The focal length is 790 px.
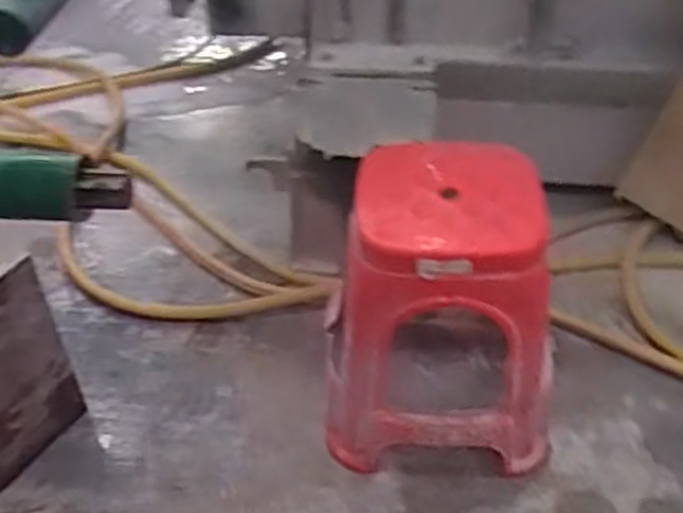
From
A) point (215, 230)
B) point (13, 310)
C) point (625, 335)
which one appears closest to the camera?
point (13, 310)

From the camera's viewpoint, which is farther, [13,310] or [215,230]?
[215,230]

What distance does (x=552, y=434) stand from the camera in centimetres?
146.1

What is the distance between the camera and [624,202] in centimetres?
184.2

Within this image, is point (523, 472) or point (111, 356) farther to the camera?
point (111, 356)

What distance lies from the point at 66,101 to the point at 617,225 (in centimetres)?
154.2

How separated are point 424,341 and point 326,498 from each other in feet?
1.438

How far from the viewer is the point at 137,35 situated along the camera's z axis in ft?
8.735

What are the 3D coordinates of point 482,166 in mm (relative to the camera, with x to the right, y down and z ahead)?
(226, -144, 1271)

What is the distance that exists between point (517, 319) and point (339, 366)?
35.9cm

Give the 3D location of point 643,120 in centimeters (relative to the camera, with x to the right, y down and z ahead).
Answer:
(64.9, -29.3, 170.9)

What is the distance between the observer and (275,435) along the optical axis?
4.706 feet

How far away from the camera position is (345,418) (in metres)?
1.383

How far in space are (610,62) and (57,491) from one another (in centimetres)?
134.7

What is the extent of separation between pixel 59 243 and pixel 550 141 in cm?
113.7

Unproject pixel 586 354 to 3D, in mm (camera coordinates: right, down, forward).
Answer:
(490, 196, 1589)

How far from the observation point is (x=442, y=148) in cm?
130.8

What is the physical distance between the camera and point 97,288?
5.696 feet

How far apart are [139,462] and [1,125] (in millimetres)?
1189

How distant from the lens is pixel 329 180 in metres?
1.640

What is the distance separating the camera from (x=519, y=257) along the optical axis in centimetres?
114.1

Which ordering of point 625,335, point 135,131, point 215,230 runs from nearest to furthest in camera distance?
point 625,335
point 215,230
point 135,131

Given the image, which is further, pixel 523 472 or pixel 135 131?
pixel 135 131
